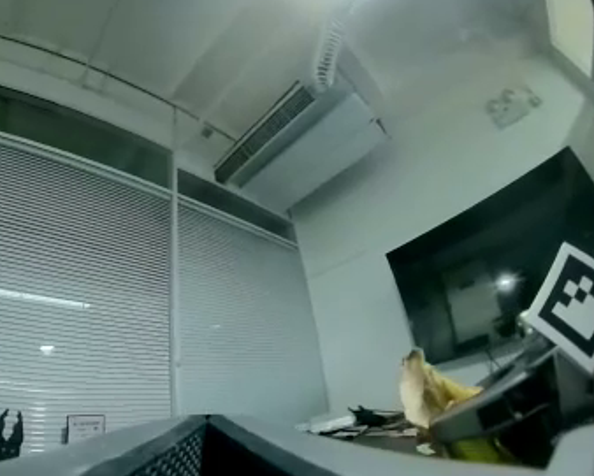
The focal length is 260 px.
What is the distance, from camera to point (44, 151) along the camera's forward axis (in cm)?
93.2

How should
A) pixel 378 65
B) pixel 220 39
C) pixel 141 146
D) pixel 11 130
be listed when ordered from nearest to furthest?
pixel 11 130 → pixel 141 146 → pixel 220 39 → pixel 378 65

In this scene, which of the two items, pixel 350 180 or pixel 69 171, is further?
pixel 350 180

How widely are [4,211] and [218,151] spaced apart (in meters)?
1.776

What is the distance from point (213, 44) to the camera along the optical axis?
1806 mm

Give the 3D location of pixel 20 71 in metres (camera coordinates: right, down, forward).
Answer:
(-1.592, -1.201, 0.981)

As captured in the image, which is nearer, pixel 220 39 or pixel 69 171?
pixel 69 171

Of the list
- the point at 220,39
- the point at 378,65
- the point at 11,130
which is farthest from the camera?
the point at 378,65

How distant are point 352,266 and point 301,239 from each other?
585 mm

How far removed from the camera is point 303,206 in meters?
2.688

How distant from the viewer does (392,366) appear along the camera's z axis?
1701 mm

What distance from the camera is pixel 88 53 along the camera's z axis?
145.9 cm

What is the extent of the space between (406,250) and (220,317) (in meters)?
1.207

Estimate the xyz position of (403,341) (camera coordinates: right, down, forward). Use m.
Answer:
(0.732, 0.652, 1.732)

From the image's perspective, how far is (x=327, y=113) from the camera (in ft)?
5.971

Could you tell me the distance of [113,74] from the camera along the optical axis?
1.650 metres

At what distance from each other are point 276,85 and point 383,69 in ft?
3.174

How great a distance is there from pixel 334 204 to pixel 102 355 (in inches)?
84.68

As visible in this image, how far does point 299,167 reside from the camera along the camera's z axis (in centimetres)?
216.8

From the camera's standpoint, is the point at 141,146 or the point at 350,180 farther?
the point at 350,180

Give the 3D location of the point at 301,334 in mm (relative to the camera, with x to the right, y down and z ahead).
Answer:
(56, 713, 1943)

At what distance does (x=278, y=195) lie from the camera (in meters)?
2.391

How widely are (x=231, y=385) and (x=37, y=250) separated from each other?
1165mm
